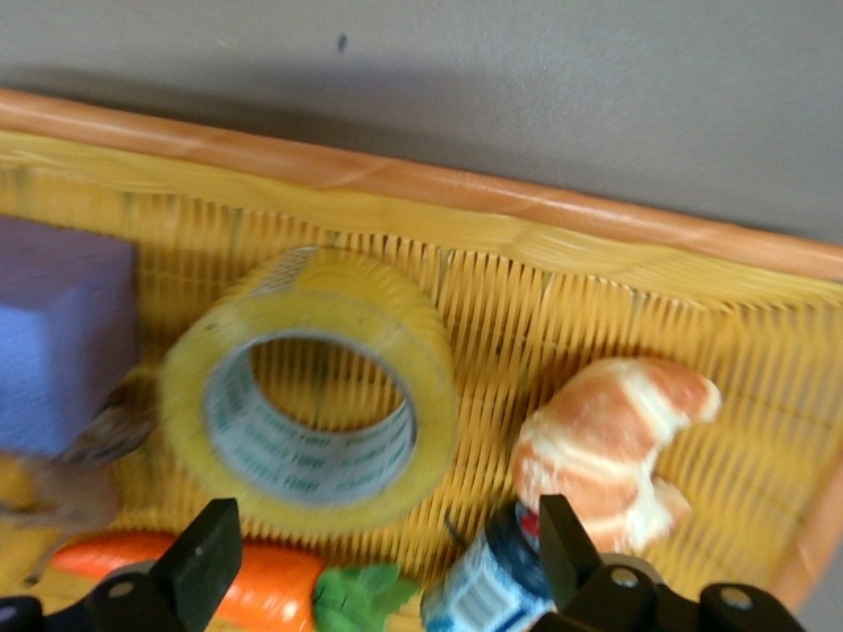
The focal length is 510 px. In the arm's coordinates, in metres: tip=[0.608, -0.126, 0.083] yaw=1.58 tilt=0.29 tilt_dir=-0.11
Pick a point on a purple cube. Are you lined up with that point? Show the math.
Purple cube: at (69, 312)
Where the gripper would land: (405, 382)
Gap right in the image ≈ -0.108 m
Gap up in the image ≈ 0.056 m
Image right, in the arm's axes = (cos(yaw), sin(yaw)) = (cos(1.58), sin(1.58)) = (-0.009, 1.000)
Image up, in the arm's axes = (-sin(yaw), cos(yaw)) = (-1.000, -0.009)
Move = gap right * image right + gap up * image up = -0.108 * (-0.009, 1.000) + 0.056 * (-1.000, -0.009) = (-0.055, -0.109) m
New position = tip + move = (0.608, -0.126) + (-0.055, -0.109) = (0.553, -0.235) m
Distance to move = sqrt((-0.055)^2 + (-0.109)^2) = 0.122 m
Lined up (within 0.02 m)? 0.122 >= 0.02, so no
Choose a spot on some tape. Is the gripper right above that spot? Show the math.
Tape: at (308, 481)
Where the gripper would land: (405, 382)
Gap right in the image ≈ -0.040 m
Gap up in the image ≈ -0.031 m
Image right, in the arm's axes = (cos(yaw), sin(yaw)) = (cos(1.58), sin(1.58)) = (-0.009, 1.000)
Image up, in the arm's axes = (-sin(yaw), cos(yaw)) = (-1.000, -0.009)
Move = gap right * image right + gap up * image up = -0.040 * (-0.009, 1.000) + (-0.031) * (-1.000, -0.009) = (0.031, -0.040) m
New position = tip + move = (0.608, -0.126) + (0.031, -0.040) = (0.639, -0.166) m
Distance to move = sqrt(0.031^2 + (-0.040)^2) = 0.051 m
Lined up (within 0.02 m)? 0.051 >= 0.02, so no
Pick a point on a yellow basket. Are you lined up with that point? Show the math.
Yellow basket: at (548, 282)
Where the gripper would land: (405, 382)
Gap right in the image ≈ 0.061 m
Gap up in the image ≈ 0.048 m
Image right, in the arm's axes = (cos(yaw), sin(yaw)) = (cos(1.58), sin(1.58)) = (-0.009, 1.000)
Image up, in the arm's axes = (-sin(yaw), cos(yaw)) = (-1.000, -0.009)
Move = gap right * image right + gap up * image up = 0.061 * (-0.009, 1.000) + 0.048 * (-1.000, -0.009) = (-0.049, 0.061) m
New position = tip + move = (0.608, -0.126) + (-0.049, 0.061) = (0.559, -0.065) m
Distance to move = sqrt((-0.049)^2 + 0.061^2) = 0.078 m
Lined up (within 0.02 m)? 0.078 >= 0.02, so no
